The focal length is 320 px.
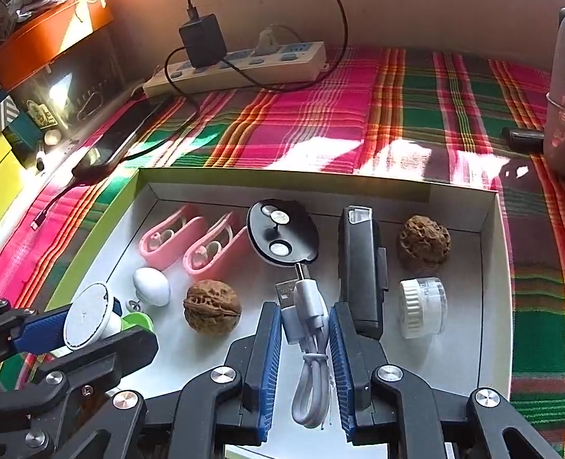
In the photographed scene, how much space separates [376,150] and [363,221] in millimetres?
98

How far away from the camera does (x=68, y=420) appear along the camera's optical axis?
7.2 centimetres

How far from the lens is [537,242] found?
0.495 feet

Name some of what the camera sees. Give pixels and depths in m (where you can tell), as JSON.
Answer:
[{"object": "small white jar", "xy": [424, 307], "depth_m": 0.121}, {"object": "white egg-shaped hook", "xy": [153, 287], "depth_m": 0.169}, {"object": "coiled white USB cable", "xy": [310, 367]}, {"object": "box floor", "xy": [460, 352], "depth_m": 0.127}, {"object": "black round disc", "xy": [283, 232], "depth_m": 0.175}]

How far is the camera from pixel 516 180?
0.605ft

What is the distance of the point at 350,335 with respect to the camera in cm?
9.6

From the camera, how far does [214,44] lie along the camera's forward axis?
0.362 m

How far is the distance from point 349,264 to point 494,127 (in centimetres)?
20.4

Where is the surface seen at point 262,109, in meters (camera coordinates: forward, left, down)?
(0.306, 0.021, -0.120)

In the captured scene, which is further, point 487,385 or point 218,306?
point 218,306

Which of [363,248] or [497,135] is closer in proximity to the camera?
[363,248]

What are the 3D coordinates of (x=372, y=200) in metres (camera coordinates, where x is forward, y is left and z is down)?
(0.175, -0.050, -0.016)

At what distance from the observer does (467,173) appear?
0.643 feet

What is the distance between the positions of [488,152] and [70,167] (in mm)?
462

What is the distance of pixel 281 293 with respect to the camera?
129mm

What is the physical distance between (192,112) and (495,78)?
1.179 feet

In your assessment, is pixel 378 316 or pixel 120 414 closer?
pixel 120 414

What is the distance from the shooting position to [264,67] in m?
0.333
